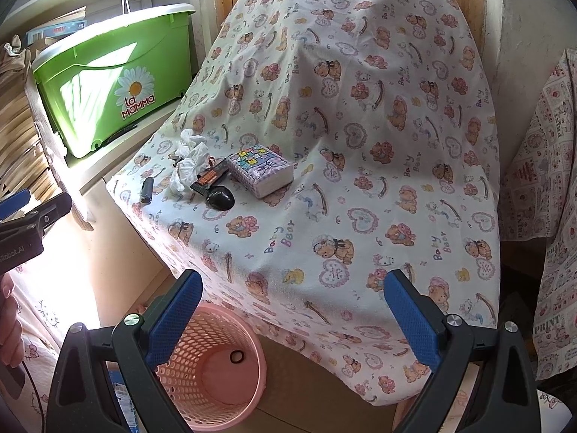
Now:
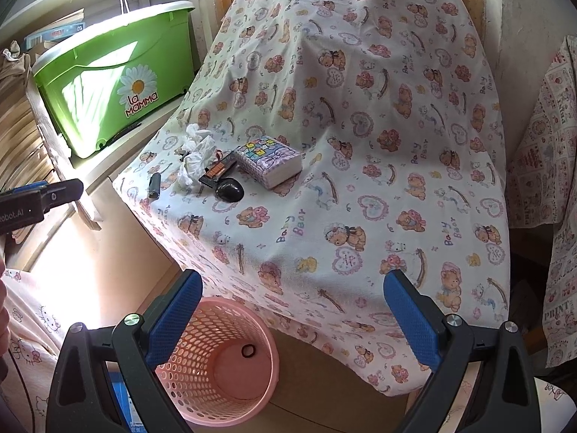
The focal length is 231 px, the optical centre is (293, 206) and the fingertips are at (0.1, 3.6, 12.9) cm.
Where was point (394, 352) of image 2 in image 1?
[381, 363]
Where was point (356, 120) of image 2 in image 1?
[350, 131]
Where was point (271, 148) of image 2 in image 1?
[263, 157]
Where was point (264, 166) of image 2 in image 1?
[255, 175]
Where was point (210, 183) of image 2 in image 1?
[201, 190]
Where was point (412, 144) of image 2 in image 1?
[405, 156]
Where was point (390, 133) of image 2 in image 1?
[384, 145]
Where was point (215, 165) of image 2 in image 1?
[207, 172]
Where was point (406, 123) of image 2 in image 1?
[400, 136]
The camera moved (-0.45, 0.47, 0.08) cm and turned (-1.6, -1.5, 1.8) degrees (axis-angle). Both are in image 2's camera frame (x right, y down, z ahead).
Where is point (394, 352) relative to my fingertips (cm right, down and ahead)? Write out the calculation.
In image 1: (381, 363)
Lens distortion: too large to triangulate
Estimated depth ≈ 23.6 cm
Right of the camera ≈ 13.3 cm
Down from the camera ≈ 19.1 cm
From the fingertips = (right, down, depth) − fingertips = (13.3, 19.1, 23.6) − (0.1, 3.6, 12.9) = (13.2, 15.5, 10.7) cm
Between the fingers? no
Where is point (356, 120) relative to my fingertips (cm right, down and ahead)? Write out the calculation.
In image 1: (350, 131)
Lens distortion: small
Corrected for the turn = (350, 131) rotated by (1.6, 1.5, -1.8) degrees = (355, 121)
Parallax in x = 355 − 356 = -1 px, too small to triangulate
Estimated depth ≈ 29.1 cm
Right of the camera ≈ 8.7 cm
Down from the camera ≈ -11.7 cm
From the fingertips = (right, down, depth) − fingertips = (8.7, -11.7, 29.1) − (0.1, 3.6, 12.9) = (8.6, -15.3, 16.2) cm
Between the fingers? no
